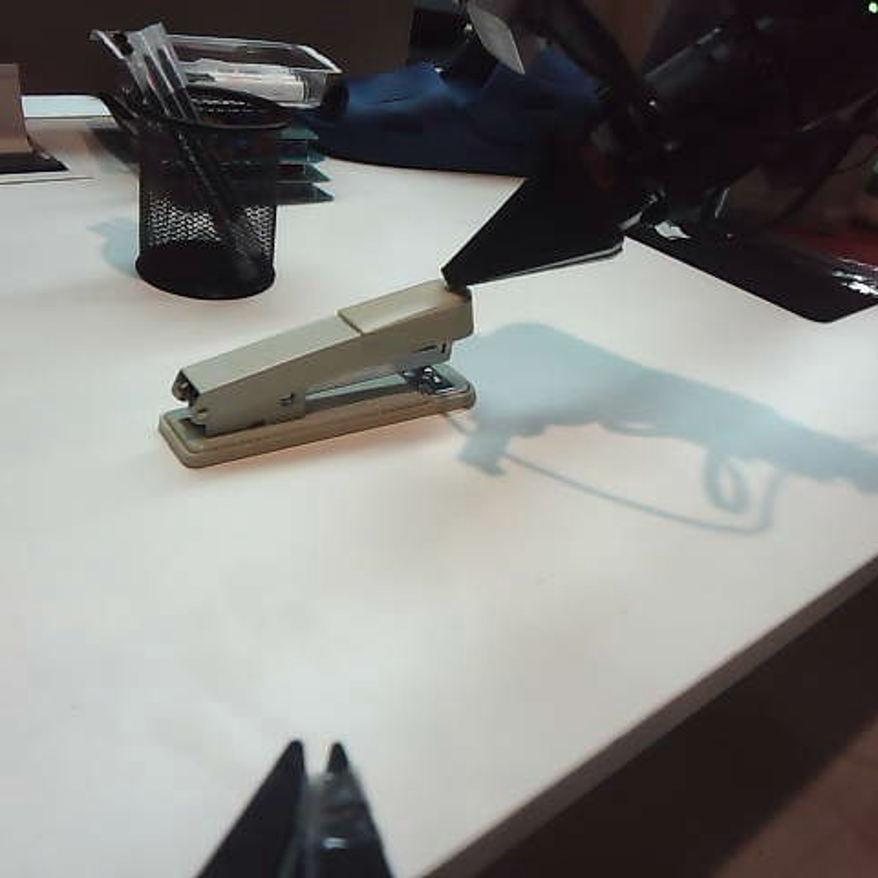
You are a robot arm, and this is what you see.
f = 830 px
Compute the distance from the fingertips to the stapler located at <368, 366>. approx 295 millimetres
